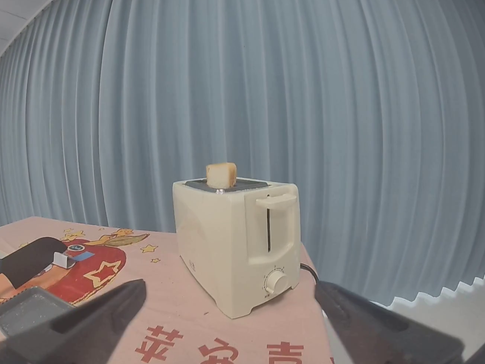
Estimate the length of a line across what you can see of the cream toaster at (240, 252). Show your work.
Physical size ≈ 20.2 cm
Edges: (232, 163), (247, 314)
Size in pixels = √((247 − 232)² + (314 − 163)²) = 152 px
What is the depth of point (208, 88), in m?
0.913
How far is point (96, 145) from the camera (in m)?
1.072
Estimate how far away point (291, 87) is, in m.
0.859
